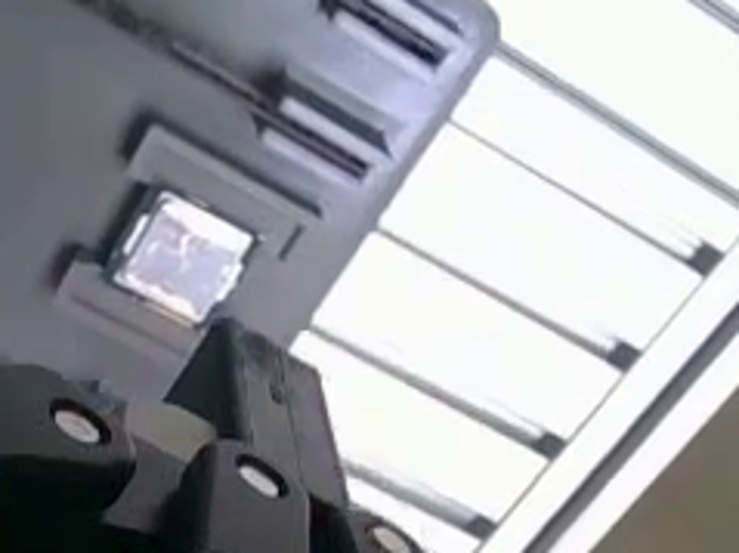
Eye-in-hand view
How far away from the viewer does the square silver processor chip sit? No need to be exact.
36 centimeters
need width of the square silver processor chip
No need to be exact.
4 centimeters
